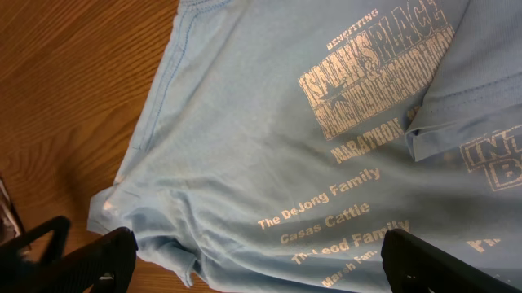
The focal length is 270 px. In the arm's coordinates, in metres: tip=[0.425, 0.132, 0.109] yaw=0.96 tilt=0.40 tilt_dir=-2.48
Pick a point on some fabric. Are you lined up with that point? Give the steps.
Fabric: pixel (327, 135)
Spot straight below the gripper: (318, 147)
Offset right in the image ≈ 0.005 m
Offset up in the image ≈ 0.010 m
Image right, in the arm's axes = (cos(yaw), sin(yaw)) = (cos(0.96), sin(0.96)) = (0.574, 0.819)
Image up, in the arm's axes = (-sin(yaw), cos(yaw)) = (-0.819, 0.574)
Move = offset right · image right + offset up · image up = 0.005 · (0.574, 0.819) + 0.010 · (-0.819, 0.574) = (-0.005, 0.010) m
New position = tip + move = (0.425, 0.132) + (-0.005, 0.010) = (0.420, 0.142) m
Distance to move = √((-0.005)² + 0.010²) = 0.011 m
Lined up (within 0.02 m)? 0.011 < 0.02, so yes
